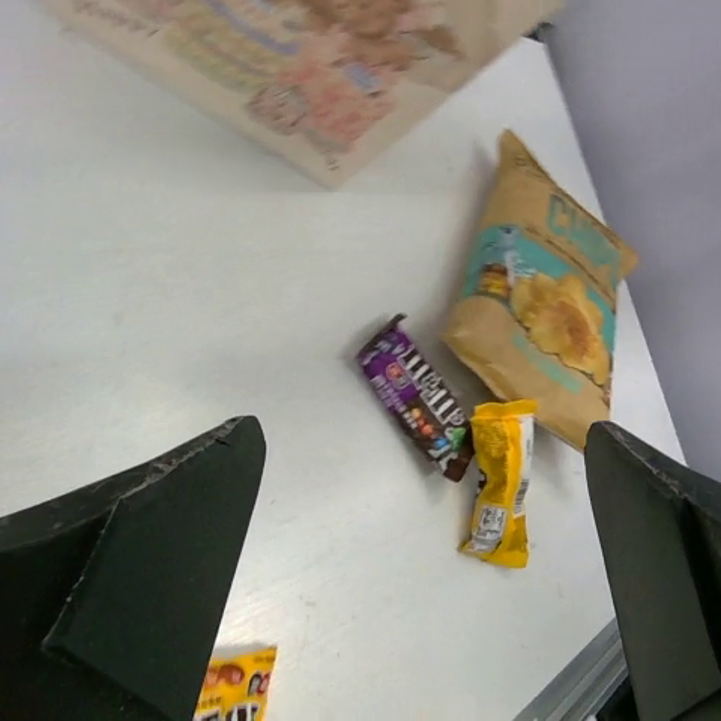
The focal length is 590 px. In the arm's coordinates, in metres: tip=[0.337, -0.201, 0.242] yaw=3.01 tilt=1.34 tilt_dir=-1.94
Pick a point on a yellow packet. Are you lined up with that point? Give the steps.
Yellow packet: pixel (502, 427)
Where the gripper would land, going straight down: (119, 507)
Error right in the image ≈ 0.244 m
Error up in the image ≈ 0.078 m
Image right, in the arm's axes = (cos(yaw), sin(yaw)) = (cos(3.01), sin(3.01)) = (-0.991, 0.131)
Image up, in the arm's axes = (-sin(yaw), cos(yaw)) = (-0.131, -0.991)
Move = error right · image right + error up · image up = 0.244 · (-0.991, 0.131) + 0.078 · (-0.131, -0.991) = (-0.252, -0.045) m
New position = tip + move = (0.337, -0.201) + (-0.252, -0.045) = (0.085, -0.246) m
Length of the move = √((-0.252)² + (-0.045)²) = 0.256 m
Lined up (within 0.02 m)? 0.256 ≥ 0.02, so no
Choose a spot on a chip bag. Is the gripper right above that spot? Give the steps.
Chip bag: pixel (532, 323)
Where the gripper would land, going straight down: (119, 507)
Error right in the image ≈ 0.273 m
Error up in the image ≈ 0.170 m
Image right, in the arm's axes = (cos(yaw), sin(yaw)) = (cos(3.01), sin(3.01)) = (-0.991, 0.131)
Image up, in the arm's axes = (-sin(yaw), cos(yaw)) = (-0.131, -0.991)
Move = error right · image right + error up · image up = 0.273 · (-0.991, 0.131) + 0.170 · (-0.131, -0.991) = (-0.293, -0.133) m
New position = tip + move = (0.337, -0.201) + (-0.293, -0.133) = (0.044, -0.334) m
Length of the move = √((-0.293)² + (-0.133)²) = 0.322 m
Lined up (within 0.02 m)? 0.322 ≥ 0.02, so no
